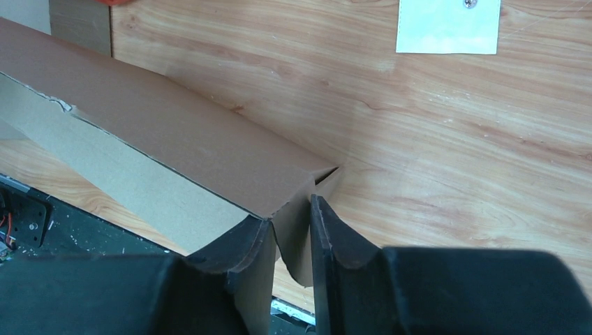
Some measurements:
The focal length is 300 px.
1. Is it a move to the right to line the TCP up with the cardboard at (x=192, y=165)? Yes or no?
no
2. How much farther forward along the gripper's pointing direction is the cardboard at (x=192, y=165) than the fingertips? Round it.
0.02 m
